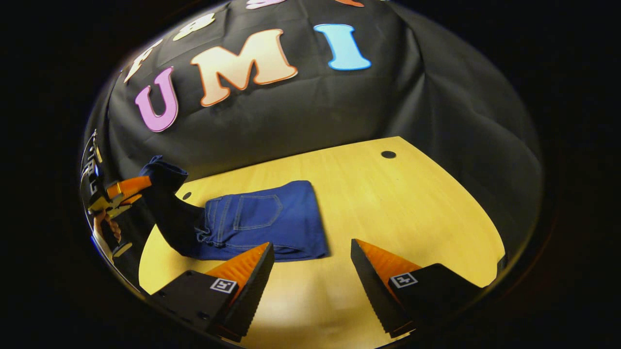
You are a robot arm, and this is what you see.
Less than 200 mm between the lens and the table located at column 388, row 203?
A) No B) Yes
A)
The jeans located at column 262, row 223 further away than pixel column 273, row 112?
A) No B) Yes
A)
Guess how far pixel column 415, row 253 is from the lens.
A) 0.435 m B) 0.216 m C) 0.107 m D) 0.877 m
B)
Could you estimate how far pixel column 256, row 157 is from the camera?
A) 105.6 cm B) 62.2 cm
B)
